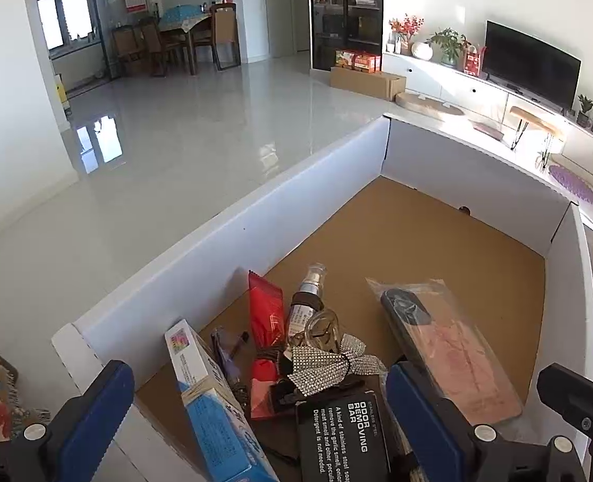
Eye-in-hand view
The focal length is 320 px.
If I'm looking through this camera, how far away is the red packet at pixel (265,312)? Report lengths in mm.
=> 252
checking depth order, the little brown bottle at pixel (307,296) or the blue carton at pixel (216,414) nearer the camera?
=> blue carton
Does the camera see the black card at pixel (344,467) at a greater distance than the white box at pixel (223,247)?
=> no
